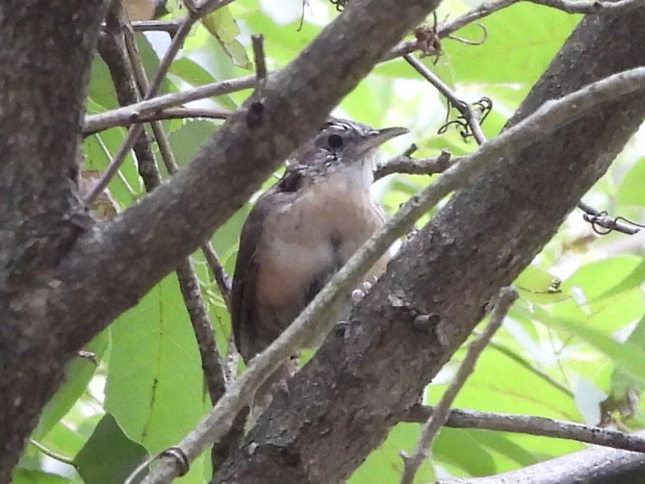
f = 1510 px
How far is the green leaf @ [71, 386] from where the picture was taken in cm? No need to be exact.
around 49cm
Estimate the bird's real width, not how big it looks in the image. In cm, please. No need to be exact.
around 6cm
